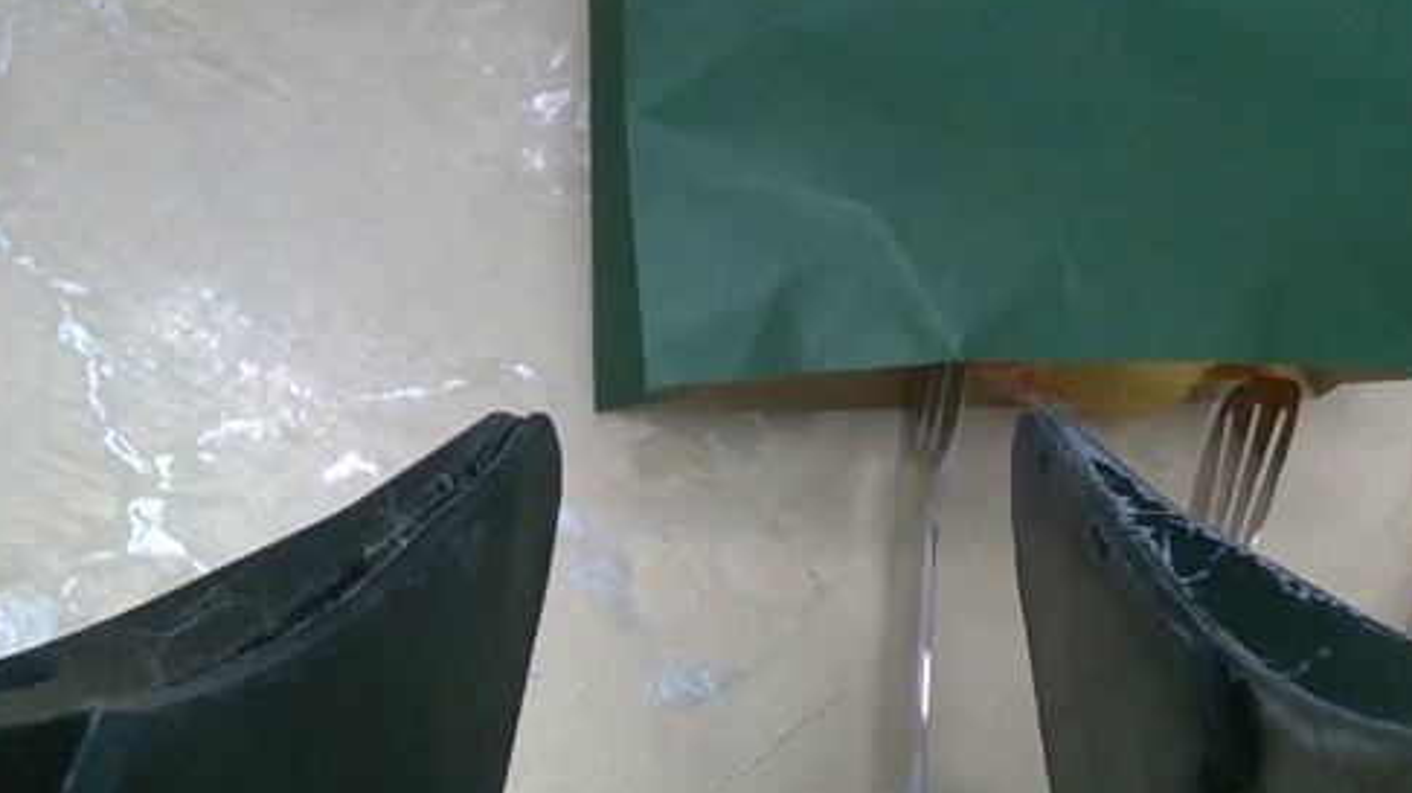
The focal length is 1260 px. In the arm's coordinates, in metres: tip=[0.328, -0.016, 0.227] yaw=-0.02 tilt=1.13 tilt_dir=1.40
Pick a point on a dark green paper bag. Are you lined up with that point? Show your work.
Dark green paper bag: at (1027, 108)
Spot straight below the gripper: (570, 505)
Gap right in the image ≈ 0.095 m
Gap up in the image ≈ 0.095 m
Image right, in the arm's axes = (cos(yaw), sin(yaw)) = (cos(-0.02), sin(-0.02)) = (1.000, -0.020)
Image up, in the arm's axes = (-sin(yaw), cos(yaw)) = (0.020, 1.000)
Move = gap right * image right + gap up * image up = 0.095 * (1.000, -0.020) + 0.095 * (0.020, 1.000) = (0.097, 0.093) m
Goal = tip + move = (0.328, -0.016) + (0.097, 0.093) = (0.425, 0.077) m
Length of the move = sqrt(0.097^2 + 0.093^2) = 0.134 m
Lined up (within 0.02 m)? 0.134 >= 0.02, so no
